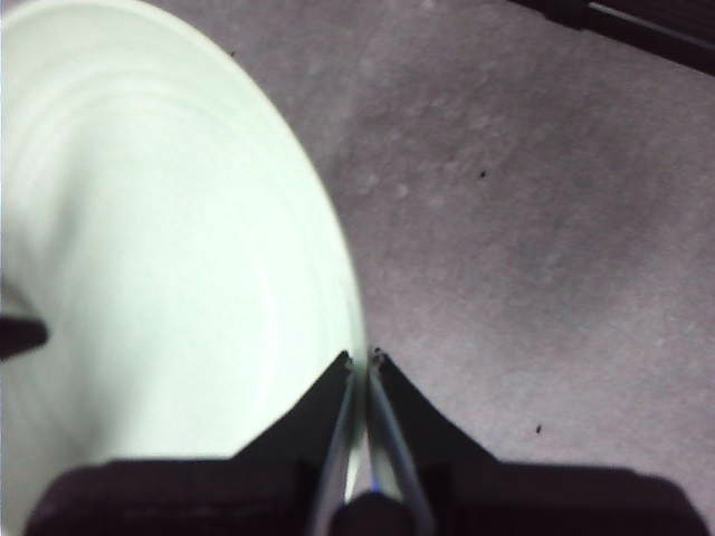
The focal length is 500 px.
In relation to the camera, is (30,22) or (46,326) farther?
(46,326)

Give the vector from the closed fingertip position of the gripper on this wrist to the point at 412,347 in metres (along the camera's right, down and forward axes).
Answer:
(0.032, 0.030, 0.211)

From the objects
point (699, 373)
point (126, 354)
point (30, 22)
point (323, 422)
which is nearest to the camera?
point (323, 422)

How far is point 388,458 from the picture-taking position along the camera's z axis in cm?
9.5

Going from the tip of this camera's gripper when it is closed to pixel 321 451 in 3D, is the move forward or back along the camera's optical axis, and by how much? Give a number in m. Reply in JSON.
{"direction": "back", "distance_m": 0.051}

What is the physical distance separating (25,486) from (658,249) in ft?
1.080

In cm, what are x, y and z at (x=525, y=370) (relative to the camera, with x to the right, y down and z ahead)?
(10.1, 6.6, 32.2)

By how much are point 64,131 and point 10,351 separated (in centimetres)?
7.9

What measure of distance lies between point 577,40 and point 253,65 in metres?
0.226

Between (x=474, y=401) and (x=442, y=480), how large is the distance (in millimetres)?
283

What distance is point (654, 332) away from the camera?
299mm

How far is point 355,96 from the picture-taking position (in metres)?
0.356

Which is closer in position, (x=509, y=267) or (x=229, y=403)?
(x=229, y=403)

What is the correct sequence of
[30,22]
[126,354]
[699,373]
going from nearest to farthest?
[30,22] < [126,354] < [699,373]

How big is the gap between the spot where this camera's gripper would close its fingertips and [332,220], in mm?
39

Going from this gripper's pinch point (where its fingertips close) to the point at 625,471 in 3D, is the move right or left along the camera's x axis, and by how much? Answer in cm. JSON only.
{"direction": "right", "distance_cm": 3.1}

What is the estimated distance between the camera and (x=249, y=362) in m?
0.159

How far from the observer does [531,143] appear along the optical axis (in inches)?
12.55

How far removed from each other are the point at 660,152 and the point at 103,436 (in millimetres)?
317

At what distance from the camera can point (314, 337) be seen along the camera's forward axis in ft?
0.481

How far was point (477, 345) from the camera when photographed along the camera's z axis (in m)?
0.331

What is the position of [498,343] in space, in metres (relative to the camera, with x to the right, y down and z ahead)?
(0.086, 0.050, 0.326)

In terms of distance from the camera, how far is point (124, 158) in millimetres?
163

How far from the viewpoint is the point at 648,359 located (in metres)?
0.300

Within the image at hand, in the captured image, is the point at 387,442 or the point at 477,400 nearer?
the point at 387,442

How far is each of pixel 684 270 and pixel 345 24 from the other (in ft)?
0.893

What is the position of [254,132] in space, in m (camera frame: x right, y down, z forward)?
(-0.031, -0.037, 0.141)
